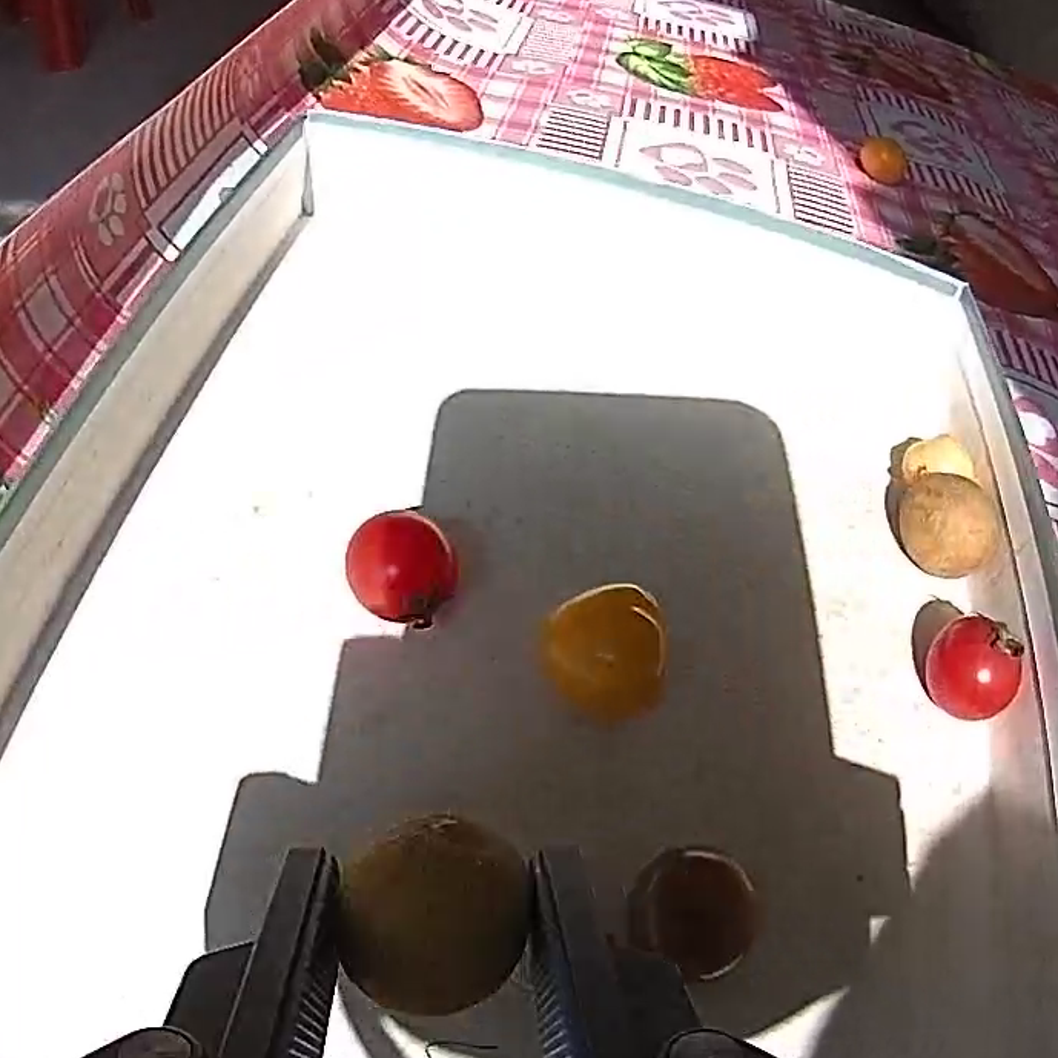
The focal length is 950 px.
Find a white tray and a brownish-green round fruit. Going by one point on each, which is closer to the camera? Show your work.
White tray: pixel (1031, 519), depth ≈ 18.7 cm
Brownish-green round fruit: pixel (432, 911), depth ≈ 10.6 cm
Comparison: 10.6 < 18.7
Answer: brownish-green round fruit
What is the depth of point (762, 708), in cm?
18.4
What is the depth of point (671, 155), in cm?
33.7
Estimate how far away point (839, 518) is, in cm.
21.9
